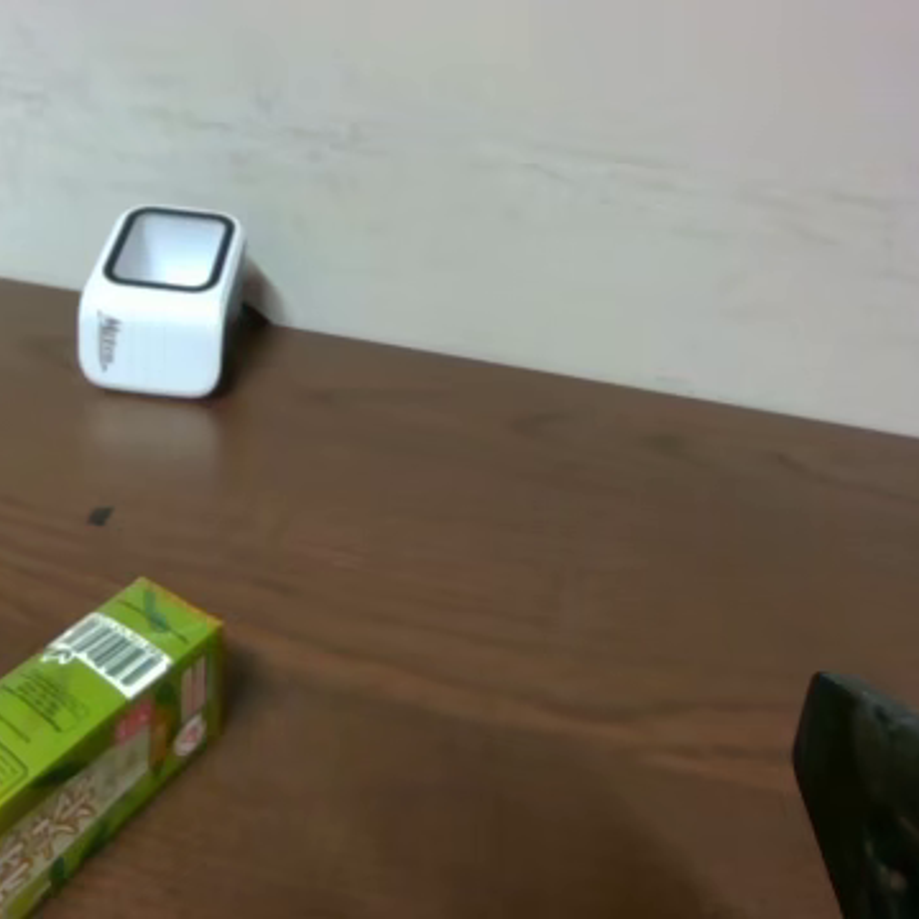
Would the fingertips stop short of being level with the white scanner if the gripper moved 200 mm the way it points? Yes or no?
yes
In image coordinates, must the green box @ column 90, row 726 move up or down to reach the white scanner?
up
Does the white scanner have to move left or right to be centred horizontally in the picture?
right
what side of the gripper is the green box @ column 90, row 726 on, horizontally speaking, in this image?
left
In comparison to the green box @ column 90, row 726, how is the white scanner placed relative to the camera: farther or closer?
farther
